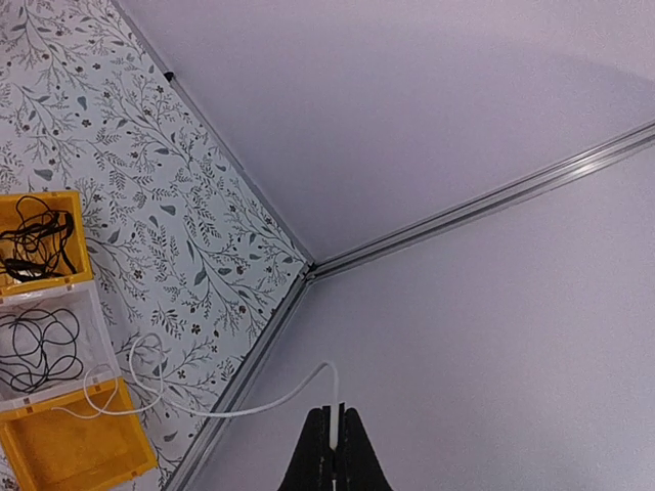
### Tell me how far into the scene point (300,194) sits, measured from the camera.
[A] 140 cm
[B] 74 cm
[B]

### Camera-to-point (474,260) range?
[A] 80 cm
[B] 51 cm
[B]

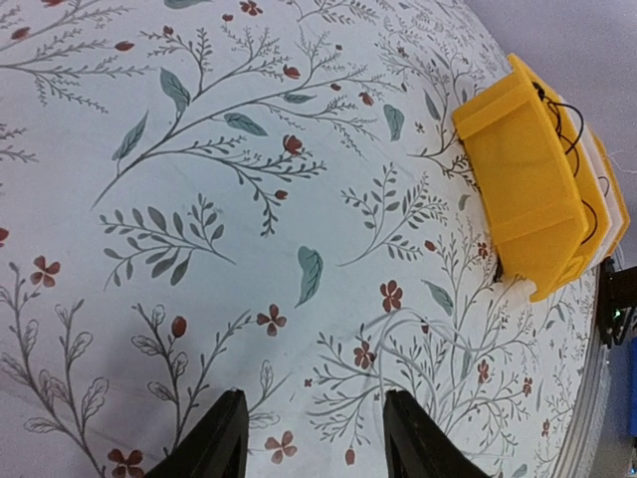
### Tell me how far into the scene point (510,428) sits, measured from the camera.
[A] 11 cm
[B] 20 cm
[B]

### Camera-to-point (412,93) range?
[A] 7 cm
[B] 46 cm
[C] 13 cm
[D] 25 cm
[D]

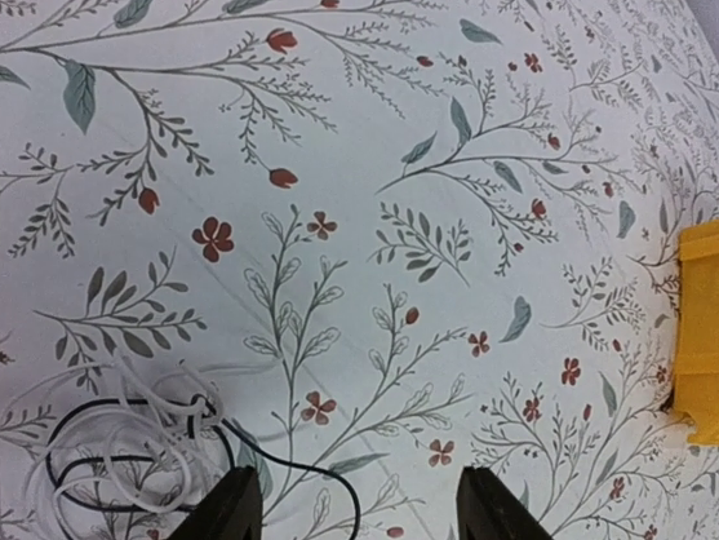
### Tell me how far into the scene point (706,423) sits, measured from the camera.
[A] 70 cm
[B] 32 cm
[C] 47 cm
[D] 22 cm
[D]

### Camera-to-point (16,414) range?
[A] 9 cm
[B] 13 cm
[B]

